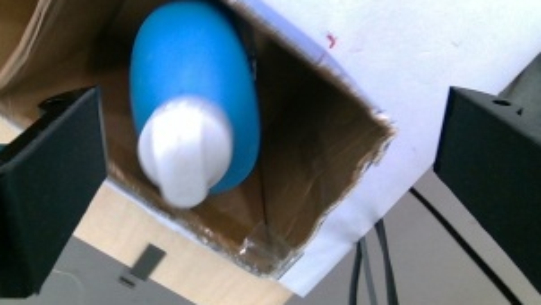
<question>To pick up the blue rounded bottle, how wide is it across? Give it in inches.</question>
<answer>approximately 2.0 inches</answer>
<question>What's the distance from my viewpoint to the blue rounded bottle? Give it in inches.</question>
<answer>approximately 5.9 inches</answer>
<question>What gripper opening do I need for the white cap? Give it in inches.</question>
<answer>approximately 1.4 inches</answer>
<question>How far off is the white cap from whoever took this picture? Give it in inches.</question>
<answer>approximately 5.1 inches</answer>
